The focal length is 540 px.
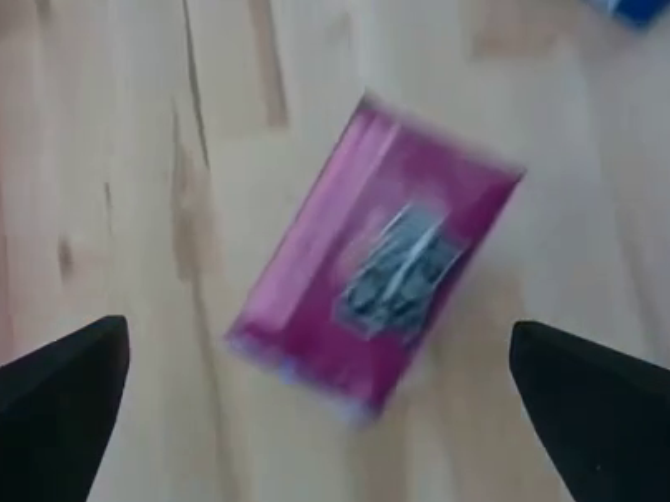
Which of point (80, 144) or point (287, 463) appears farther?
point (80, 144)

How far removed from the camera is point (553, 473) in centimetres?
23.4

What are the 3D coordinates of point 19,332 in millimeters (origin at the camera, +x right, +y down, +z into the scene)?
(-166, 43, 264)

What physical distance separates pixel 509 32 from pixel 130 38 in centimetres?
18.8

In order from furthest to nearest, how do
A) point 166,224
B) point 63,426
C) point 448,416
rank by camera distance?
point 166,224 → point 448,416 → point 63,426

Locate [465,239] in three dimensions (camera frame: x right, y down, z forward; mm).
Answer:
(29, -3, 126)

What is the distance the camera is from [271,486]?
0.24m

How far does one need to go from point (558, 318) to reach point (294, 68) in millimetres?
165

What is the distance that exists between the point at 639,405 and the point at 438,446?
0.17 m

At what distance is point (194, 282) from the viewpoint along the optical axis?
257mm

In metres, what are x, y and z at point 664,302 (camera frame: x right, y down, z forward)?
(0.134, 0.021, 0.236)

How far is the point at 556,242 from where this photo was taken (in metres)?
0.24

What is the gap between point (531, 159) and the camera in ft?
0.81

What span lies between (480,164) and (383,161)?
22 millimetres

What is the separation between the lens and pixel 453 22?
0.26 metres

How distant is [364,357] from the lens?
125 millimetres

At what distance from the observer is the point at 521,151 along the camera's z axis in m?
0.25

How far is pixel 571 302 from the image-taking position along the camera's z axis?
239 millimetres

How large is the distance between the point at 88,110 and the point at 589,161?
24.4 cm

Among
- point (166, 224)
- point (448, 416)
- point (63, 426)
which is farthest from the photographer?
point (166, 224)

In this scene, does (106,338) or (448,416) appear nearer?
(106,338)

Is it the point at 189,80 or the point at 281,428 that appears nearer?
the point at 281,428

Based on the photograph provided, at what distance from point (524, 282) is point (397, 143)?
13.6 centimetres
